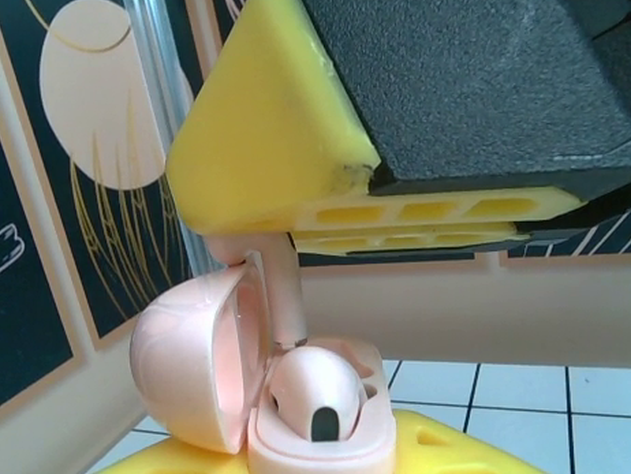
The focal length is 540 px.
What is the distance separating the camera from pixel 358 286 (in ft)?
2.598

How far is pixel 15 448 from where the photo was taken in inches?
22.06

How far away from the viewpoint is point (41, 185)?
613mm

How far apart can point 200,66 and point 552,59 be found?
0.769 meters

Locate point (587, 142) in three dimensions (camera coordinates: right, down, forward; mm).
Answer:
(34, -12, 67)

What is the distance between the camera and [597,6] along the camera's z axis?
2.98 inches

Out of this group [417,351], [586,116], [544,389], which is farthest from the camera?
[417,351]

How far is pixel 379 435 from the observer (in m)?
0.067

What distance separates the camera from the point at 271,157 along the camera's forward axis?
7.6 centimetres

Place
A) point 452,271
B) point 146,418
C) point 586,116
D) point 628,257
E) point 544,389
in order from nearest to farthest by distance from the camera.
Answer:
point 586,116 → point 544,389 → point 628,257 → point 146,418 → point 452,271

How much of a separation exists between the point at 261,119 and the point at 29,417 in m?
0.623

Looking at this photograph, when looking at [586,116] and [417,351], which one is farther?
[417,351]

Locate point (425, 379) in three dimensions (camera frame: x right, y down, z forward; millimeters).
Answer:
(135, 175, 663)

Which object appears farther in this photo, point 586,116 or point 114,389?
point 114,389

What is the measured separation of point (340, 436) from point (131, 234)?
2.359 ft

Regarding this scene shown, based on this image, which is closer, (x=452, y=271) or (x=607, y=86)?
(x=607, y=86)

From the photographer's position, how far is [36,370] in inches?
23.25

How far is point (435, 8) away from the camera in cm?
7.1

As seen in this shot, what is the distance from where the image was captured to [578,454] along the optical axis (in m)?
0.493

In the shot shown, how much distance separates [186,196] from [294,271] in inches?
0.87

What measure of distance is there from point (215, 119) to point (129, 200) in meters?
0.698

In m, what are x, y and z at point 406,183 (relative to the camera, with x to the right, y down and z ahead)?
(0.011, -0.007, 0.068)

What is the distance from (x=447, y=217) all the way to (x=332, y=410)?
0.118ft
